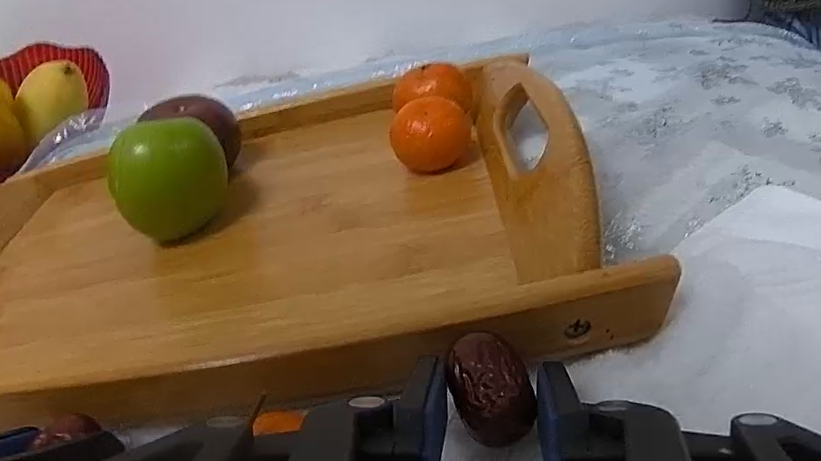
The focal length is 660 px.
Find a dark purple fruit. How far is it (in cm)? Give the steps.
Position in the image: (487, 377)
Endpoints: (469, 334), (513, 442)
Span in pixels = √((513 − 469)² + (442 − 334)²) = 117 px
Real span ≈ 2.7 cm
Distance from the camera = focal length × real span ÷ span in pixels = 660 × 2.7 ÷ 117 = 15.2 cm
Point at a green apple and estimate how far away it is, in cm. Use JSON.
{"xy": [168, 174], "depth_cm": 26.3}
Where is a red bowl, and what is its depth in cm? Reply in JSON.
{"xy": [15, 66], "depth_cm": 58.8}
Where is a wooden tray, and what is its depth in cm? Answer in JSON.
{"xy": [339, 266], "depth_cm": 24.4}
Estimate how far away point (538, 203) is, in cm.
23.3
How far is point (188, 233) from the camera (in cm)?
28.0
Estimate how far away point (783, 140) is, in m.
0.31
